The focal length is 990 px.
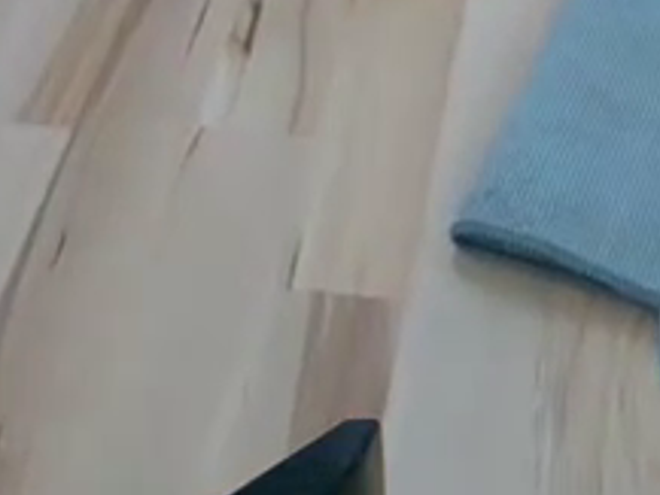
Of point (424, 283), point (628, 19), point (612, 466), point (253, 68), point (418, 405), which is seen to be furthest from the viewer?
point (253, 68)

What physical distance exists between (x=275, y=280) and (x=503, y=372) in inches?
3.19

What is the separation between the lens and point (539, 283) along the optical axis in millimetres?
312

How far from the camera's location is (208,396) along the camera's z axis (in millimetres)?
309

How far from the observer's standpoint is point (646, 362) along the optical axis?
291 millimetres

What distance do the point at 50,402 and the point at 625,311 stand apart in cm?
18.0

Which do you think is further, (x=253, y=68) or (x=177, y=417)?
(x=253, y=68)

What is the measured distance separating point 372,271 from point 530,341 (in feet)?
0.19

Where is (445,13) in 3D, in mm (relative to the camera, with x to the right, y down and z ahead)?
(46, -90, 383)

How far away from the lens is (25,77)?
39.4 centimetres

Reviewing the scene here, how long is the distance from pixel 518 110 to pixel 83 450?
0.17 meters

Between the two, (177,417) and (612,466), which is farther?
(177,417)

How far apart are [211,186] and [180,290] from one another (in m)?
0.04

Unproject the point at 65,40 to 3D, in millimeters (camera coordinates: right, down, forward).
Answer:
(-99, -79, 401)

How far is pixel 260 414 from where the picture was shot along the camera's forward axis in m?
0.30

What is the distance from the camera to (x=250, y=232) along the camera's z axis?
0.34 meters

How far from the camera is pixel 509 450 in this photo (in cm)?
28.4

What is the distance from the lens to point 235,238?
0.34 metres

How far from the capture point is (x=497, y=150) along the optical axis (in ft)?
1.06

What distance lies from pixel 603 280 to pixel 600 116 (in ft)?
0.20

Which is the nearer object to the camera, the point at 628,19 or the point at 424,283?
the point at 424,283

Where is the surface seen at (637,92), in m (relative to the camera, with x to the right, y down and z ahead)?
(0.105, -0.053, 0.326)

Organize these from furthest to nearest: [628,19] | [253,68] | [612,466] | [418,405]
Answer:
[253,68], [628,19], [418,405], [612,466]
